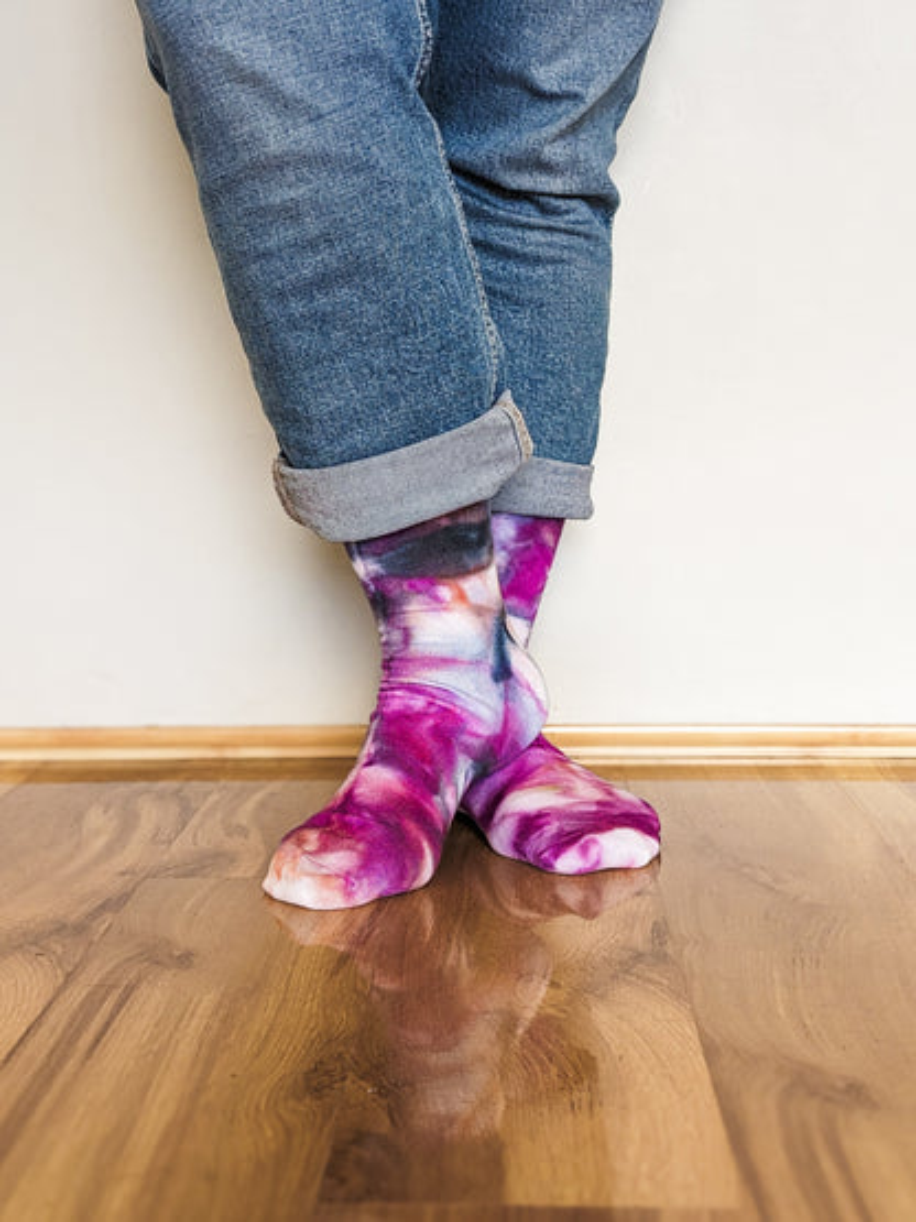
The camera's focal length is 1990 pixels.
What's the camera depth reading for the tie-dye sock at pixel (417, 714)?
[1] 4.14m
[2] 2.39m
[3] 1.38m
3
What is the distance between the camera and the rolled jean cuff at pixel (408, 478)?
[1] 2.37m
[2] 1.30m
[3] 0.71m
2
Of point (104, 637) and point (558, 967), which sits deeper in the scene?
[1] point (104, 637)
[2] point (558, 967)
1
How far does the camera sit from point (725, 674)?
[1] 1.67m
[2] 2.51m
1
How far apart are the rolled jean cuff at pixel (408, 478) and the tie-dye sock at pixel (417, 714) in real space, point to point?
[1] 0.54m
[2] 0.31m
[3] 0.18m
3
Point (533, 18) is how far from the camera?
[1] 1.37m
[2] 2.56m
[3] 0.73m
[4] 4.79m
1
